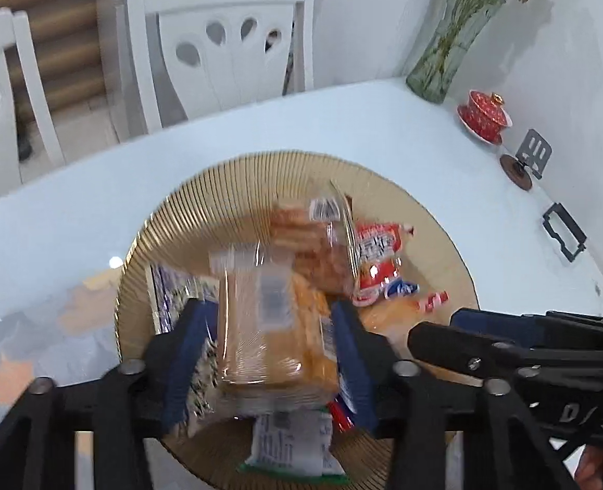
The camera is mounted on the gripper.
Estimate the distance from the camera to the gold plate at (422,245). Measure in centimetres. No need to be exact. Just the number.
27

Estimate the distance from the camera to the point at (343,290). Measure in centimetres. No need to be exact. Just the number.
21

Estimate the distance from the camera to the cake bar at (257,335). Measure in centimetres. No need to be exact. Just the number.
12

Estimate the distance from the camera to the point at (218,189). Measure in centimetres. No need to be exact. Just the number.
23

